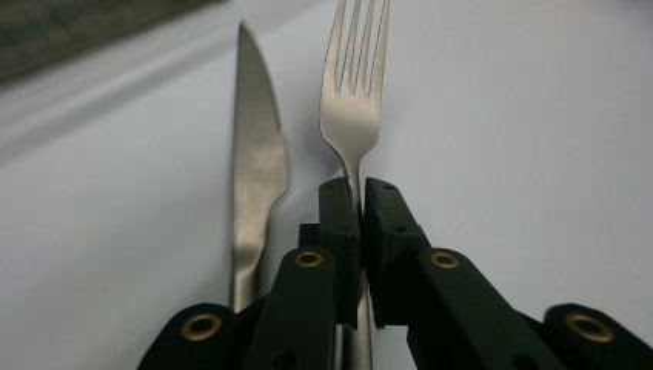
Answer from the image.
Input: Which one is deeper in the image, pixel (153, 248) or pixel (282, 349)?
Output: pixel (153, 248)
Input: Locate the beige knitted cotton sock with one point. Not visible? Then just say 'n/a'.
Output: n/a
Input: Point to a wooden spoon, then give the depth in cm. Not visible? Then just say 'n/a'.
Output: n/a
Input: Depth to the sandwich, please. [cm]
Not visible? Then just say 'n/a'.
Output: n/a
